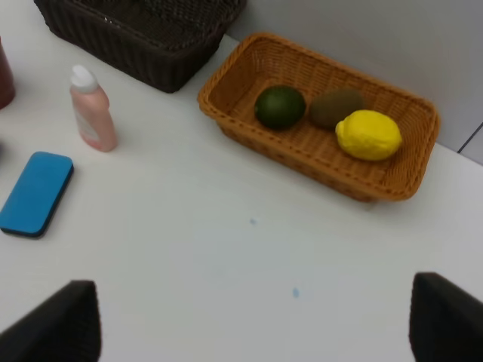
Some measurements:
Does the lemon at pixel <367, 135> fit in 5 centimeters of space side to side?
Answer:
no
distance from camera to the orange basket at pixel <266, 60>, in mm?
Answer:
~694 millimeters
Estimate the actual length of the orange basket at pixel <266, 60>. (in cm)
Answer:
~29.6 centimeters
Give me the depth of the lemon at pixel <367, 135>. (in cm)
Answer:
~58.6 centimeters
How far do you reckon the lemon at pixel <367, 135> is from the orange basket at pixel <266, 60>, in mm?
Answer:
~207 millimeters
